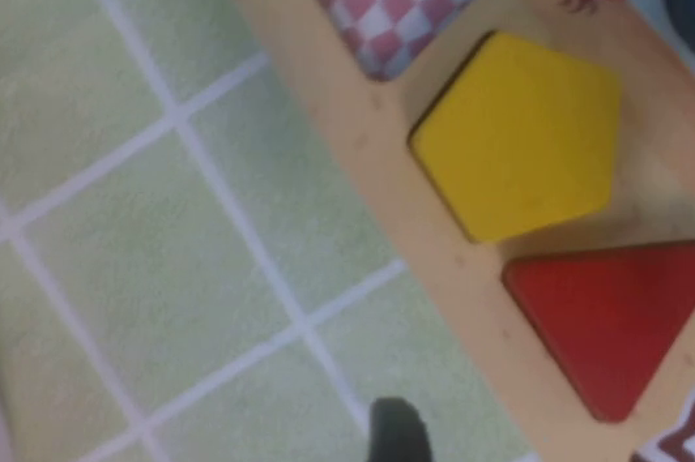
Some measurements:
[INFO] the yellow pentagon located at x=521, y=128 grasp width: 3.6 cm.
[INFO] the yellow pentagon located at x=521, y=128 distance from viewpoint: 14.3 cm.
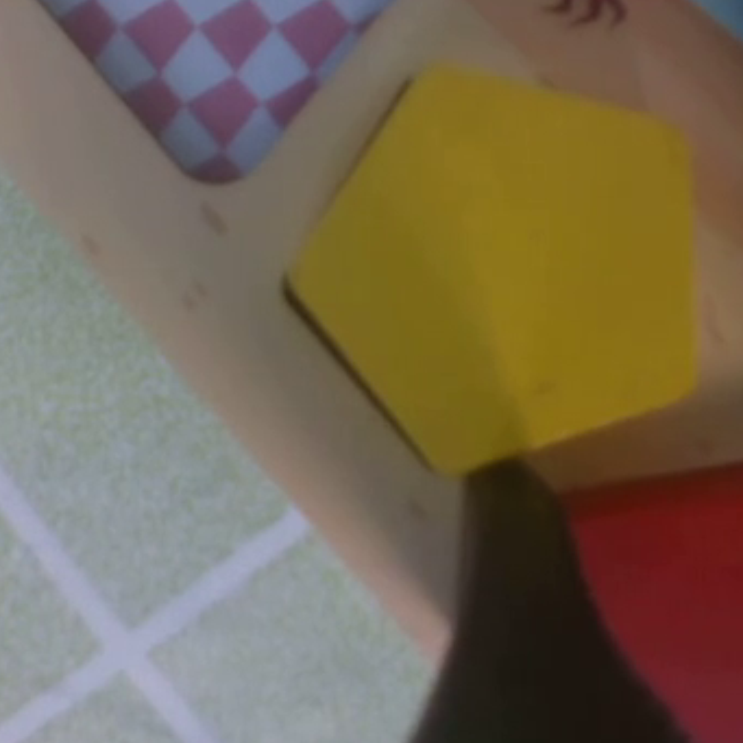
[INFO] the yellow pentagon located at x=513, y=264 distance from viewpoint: 11.9 cm.
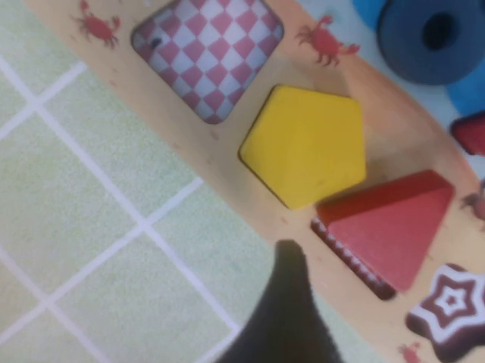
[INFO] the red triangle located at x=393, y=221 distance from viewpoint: 13.7 cm.
